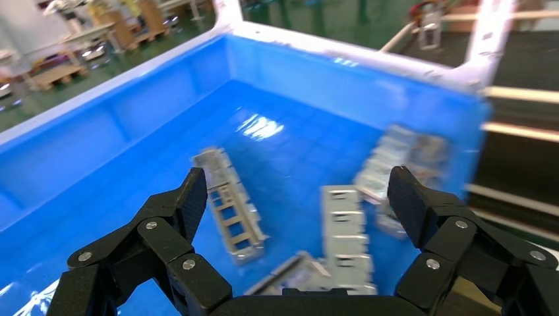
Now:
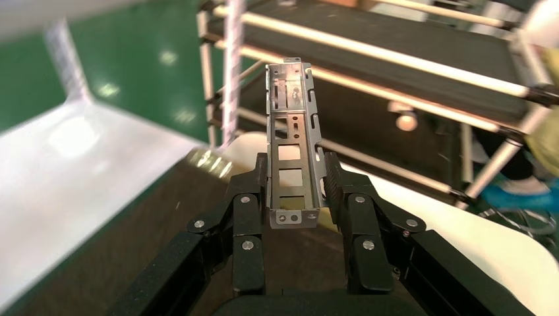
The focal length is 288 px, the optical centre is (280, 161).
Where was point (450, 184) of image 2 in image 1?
out of view
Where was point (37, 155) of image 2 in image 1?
hidden
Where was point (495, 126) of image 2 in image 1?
out of view
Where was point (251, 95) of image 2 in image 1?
hidden
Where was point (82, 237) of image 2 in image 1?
out of view
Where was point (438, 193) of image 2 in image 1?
out of view
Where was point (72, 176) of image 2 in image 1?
hidden
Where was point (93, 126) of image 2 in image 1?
hidden
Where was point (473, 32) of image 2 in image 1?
out of view
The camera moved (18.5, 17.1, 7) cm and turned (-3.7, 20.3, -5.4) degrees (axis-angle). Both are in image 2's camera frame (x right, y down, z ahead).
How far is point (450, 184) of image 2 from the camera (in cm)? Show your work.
In image 1: out of view, so can't triangulate
Depth ≈ 104.1 cm
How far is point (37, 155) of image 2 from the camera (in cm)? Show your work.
In image 1: hidden, so can't triangulate
Depth ≈ 59.6 cm
